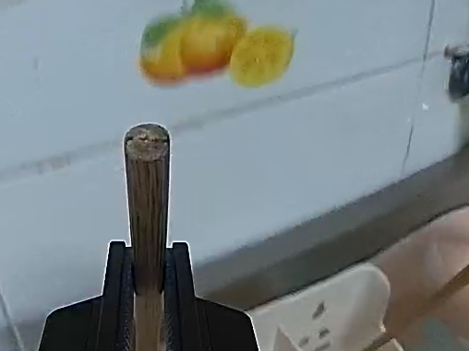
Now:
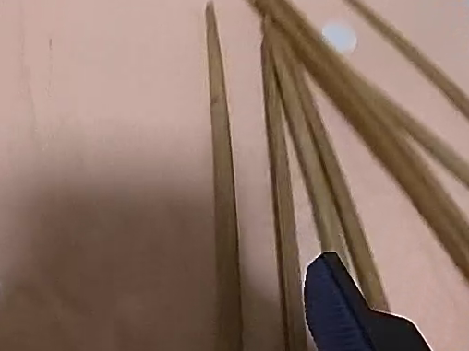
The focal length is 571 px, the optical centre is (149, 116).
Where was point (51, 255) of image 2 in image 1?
out of view
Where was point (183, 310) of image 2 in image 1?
out of view
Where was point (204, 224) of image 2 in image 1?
out of view
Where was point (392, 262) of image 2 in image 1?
out of view
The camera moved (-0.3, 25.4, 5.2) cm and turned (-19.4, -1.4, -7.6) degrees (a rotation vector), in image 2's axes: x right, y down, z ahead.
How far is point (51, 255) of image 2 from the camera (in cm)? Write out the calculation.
Same point in image 1: out of view, so can't triangulate
Depth by eye ≈ 18.9 cm
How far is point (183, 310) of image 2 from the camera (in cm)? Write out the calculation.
Same point in image 1: out of view, so can't triangulate
Depth by eye ≈ 17.8 cm
